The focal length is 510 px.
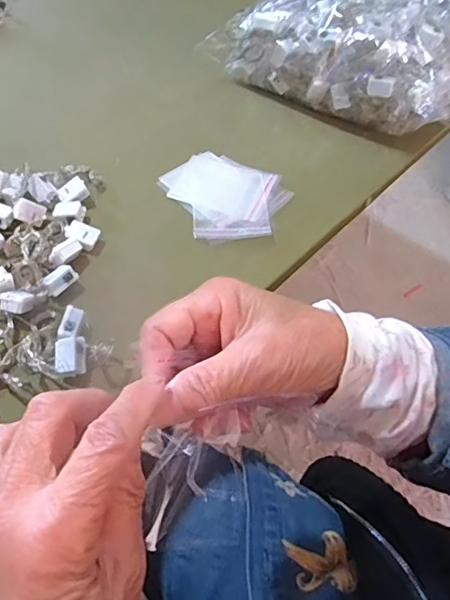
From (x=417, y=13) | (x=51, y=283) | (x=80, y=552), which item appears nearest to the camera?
(x=80, y=552)

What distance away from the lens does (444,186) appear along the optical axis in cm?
118.0

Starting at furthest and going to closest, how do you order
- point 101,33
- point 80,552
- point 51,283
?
point 101,33
point 51,283
point 80,552

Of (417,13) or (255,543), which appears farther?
(417,13)

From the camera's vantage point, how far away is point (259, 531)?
394 millimetres

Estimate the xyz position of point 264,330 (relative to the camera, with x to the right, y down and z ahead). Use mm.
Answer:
(17, 13, 231)

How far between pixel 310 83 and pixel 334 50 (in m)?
0.040

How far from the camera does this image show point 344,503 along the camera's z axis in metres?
0.415

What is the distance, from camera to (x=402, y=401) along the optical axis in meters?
0.255

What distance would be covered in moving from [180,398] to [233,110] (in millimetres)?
425

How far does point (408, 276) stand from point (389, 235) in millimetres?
104

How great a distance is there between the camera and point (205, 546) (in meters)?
0.401

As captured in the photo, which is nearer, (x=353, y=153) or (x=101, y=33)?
(x=353, y=153)

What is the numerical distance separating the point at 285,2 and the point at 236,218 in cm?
26.5

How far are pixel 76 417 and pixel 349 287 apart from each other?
900mm

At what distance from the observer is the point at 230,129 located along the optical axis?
1.764ft

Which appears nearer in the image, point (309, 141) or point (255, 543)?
point (255, 543)

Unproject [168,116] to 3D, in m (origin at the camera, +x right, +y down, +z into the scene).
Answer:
(-0.062, -0.200, 0.541)

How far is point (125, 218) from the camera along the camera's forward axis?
45.0cm

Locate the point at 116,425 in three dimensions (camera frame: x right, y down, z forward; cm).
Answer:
(-3.9, 4.5, 18.3)

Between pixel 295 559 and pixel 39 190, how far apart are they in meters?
0.358

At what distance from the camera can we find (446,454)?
26.4cm

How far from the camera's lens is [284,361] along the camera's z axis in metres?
0.226
